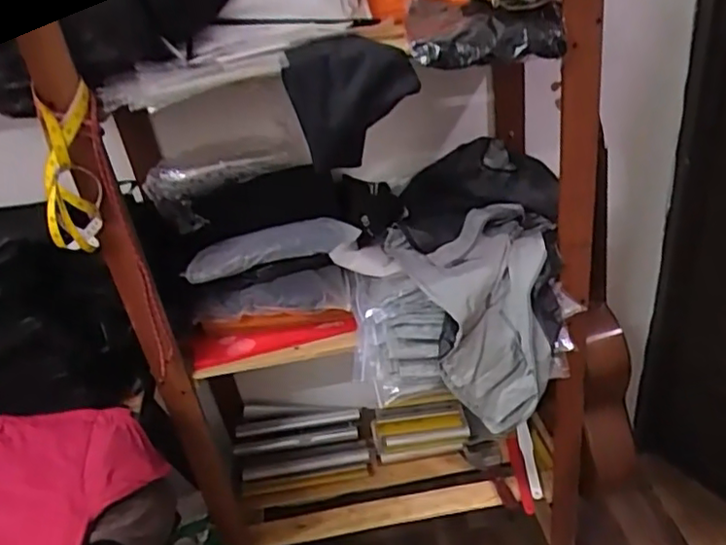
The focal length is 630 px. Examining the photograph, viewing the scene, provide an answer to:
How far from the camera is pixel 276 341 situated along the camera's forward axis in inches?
48.50

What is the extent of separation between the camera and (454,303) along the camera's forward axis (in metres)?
1.050

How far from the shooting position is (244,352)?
1190 mm

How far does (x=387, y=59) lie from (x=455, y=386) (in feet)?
1.801

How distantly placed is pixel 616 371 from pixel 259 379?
880 mm

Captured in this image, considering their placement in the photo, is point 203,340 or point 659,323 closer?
point 203,340

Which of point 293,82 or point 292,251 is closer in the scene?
point 293,82

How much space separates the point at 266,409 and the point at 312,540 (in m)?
0.349

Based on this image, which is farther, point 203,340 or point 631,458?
point 631,458

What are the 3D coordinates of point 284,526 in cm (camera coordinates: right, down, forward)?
(-18.3, 59.2, 147.2)

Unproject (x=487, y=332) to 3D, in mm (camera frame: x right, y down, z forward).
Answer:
(217, 104, 1102)

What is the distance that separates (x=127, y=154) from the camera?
120.8cm

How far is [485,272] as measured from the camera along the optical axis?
3.567 feet

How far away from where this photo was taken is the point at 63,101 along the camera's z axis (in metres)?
0.864

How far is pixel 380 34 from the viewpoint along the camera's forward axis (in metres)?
1.017

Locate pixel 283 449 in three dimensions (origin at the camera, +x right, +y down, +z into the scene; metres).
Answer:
(-0.201, 0.446, 1.599)

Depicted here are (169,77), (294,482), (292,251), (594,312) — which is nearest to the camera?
(169,77)

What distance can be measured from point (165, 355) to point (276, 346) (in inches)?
8.38

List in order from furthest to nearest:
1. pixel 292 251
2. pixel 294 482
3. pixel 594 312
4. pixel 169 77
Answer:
pixel 294 482, pixel 594 312, pixel 292 251, pixel 169 77

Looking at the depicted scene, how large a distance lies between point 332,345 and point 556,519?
0.870 metres

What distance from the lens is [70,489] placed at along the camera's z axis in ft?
2.962

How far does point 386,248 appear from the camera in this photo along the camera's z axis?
4.149 feet

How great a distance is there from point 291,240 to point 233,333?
216mm
